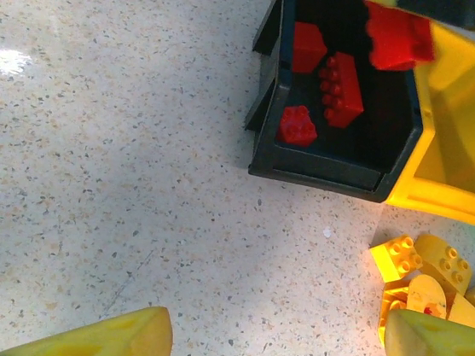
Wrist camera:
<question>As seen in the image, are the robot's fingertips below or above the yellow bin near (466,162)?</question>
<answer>below</answer>
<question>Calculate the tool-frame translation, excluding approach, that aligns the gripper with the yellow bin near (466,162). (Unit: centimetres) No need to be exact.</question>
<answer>19 centimetres to the right, 4 centimetres down</answer>
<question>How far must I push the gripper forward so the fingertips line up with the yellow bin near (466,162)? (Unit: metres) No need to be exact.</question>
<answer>approximately 0.26 metres</answer>
